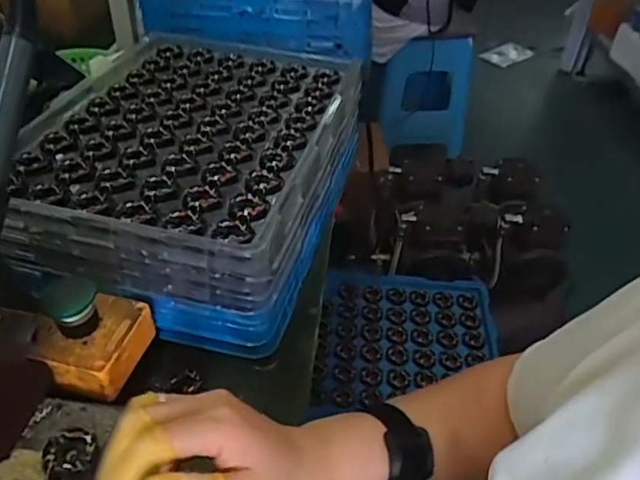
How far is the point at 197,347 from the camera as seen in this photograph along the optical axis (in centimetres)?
46.0

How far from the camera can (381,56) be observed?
182.9 cm

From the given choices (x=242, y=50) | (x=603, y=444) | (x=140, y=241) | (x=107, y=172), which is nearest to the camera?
(x=603, y=444)

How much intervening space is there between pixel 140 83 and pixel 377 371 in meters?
0.48

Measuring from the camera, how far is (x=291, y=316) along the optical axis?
48.7 cm

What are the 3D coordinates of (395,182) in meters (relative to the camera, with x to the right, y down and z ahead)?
(0.150, -0.115, 1.096)

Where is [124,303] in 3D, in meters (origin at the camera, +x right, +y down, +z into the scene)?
(-0.153, 0.050, 0.434)

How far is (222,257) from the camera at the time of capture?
40.5 centimetres

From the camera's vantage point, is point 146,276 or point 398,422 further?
point 146,276

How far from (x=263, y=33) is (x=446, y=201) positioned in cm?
49.2

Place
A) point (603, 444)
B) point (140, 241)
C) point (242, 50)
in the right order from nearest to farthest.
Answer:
point (603, 444) < point (140, 241) < point (242, 50)

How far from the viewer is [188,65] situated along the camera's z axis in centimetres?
65.3

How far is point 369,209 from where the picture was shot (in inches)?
43.97

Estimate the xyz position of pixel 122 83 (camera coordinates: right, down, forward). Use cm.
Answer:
(-21.8, -17.3, 61.6)

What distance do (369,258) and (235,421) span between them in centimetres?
86.6

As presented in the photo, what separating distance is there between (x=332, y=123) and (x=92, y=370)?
330mm

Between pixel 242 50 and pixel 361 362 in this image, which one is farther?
pixel 361 362

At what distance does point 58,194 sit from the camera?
0.45 m

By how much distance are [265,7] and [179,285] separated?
23.93 inches

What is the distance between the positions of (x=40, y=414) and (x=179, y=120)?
302 millimetres

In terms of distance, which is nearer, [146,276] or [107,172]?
[146,276]

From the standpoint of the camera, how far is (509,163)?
1.10 metres

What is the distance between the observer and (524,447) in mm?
271
